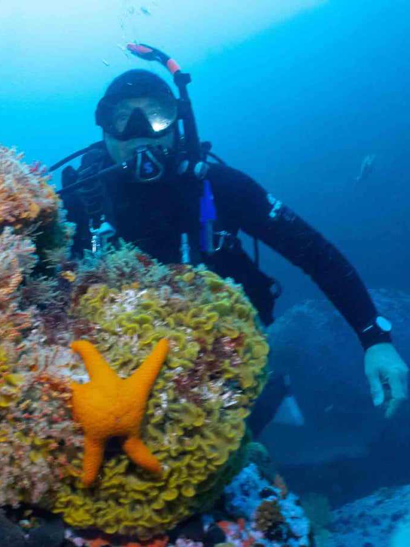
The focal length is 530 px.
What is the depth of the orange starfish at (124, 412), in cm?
59.8
